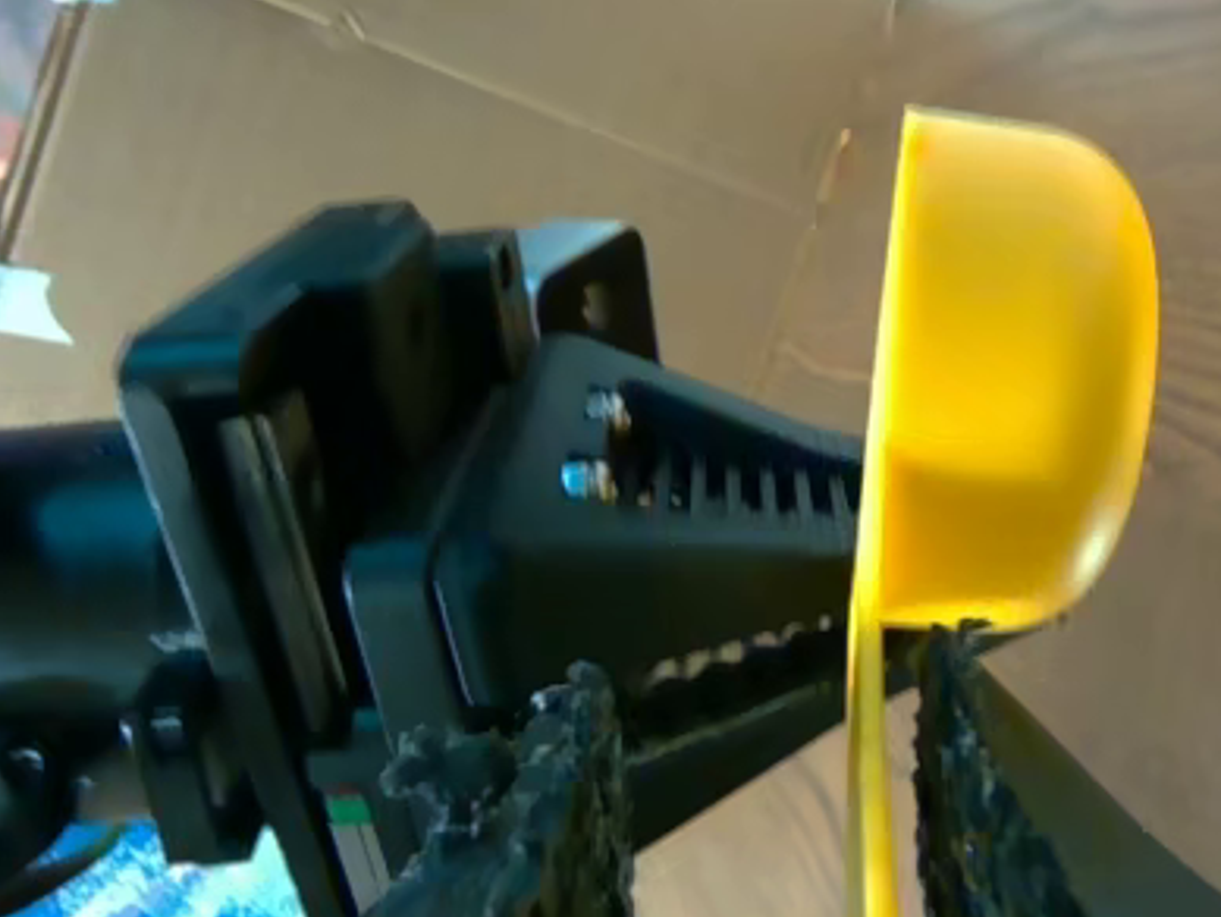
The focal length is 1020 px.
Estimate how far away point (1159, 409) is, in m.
0.431
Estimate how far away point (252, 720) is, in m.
0.114
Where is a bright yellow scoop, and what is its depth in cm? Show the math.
Position in the image: (1015, 359)
Edge pixels: (860, 528), (1107, 555)
Size in the image = sqrt((1107 - 860)^2 + (555 - 528)^2) = 248 px
Actual size ≈ 2.6 cm
Distance = focal length * actual size / size in the image = 1020 * 2.6 / 248 = 10.7 cm
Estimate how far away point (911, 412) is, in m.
0.097
